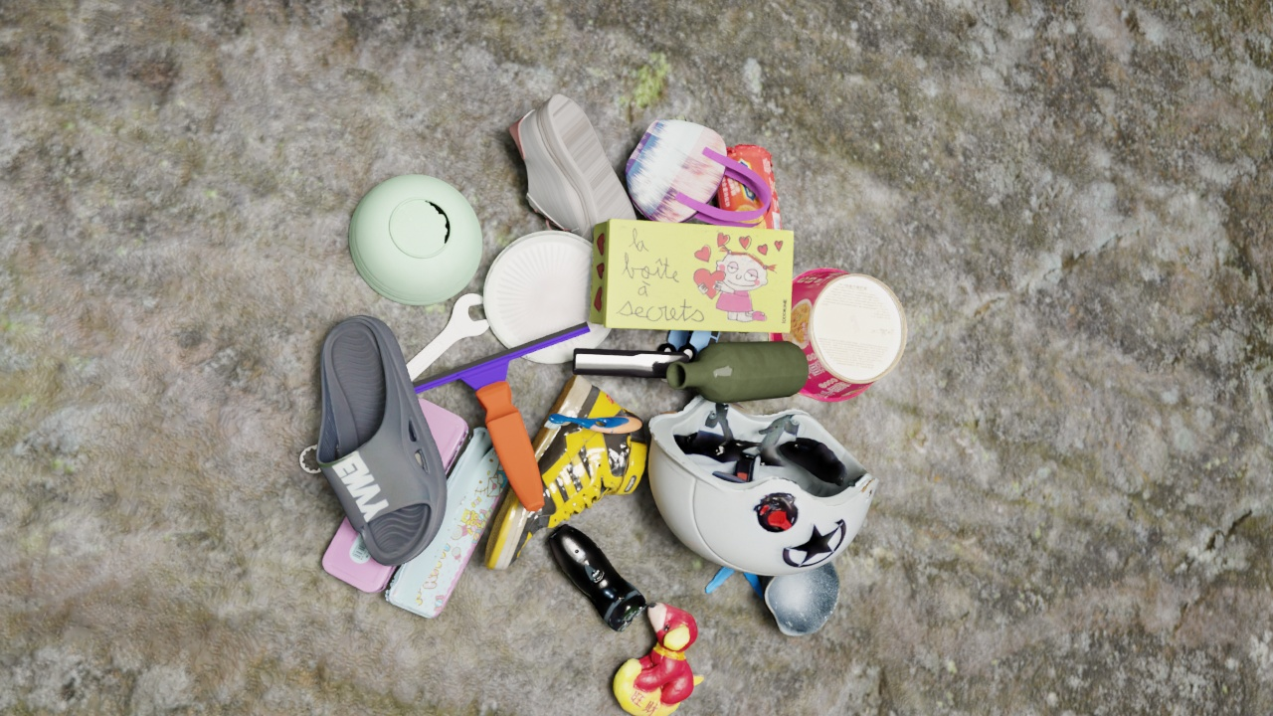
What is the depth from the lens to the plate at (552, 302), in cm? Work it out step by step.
Edges: (549, 230), (549, 364)
Actual span parallel to the image plane: about 15.5 cm
Span in pixels = 364 - 230 = 134 px
Focal length: about 910 px
Depth = focal length * actual span / span in pixels = 910 * 15.5 / 134 = 105.3 cm
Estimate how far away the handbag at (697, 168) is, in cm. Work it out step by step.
Edges: (627, 187), (770, 187)
Actual span parallel to the image plane: about 17.1 cm
Span in pixels = 770 - 627 = 143 px
Depth = focal length * actual span / span in pixels = 910 * 17.1 / 143 = 108.8 cm
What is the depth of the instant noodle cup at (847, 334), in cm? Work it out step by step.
Edges: (770, 334), (906, 334)
Actual span parallel to the image plane: about 17.4 cm
Span in pixels = 906 - 770 = 136 px
Depth = focal length * actual span / span in pixels = 910 * 17.4 / 136 = 116.4 cm
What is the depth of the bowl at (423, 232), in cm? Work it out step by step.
Edges: (348, 239), (483, 239)
Actual span parallel to the image plane: about 14.9 cm
Span in pixels = 483 - 348 = 135 px
Depth = focal length * actual span / span in pixels = 910 * 14.9 / 135 = 100.4 cm
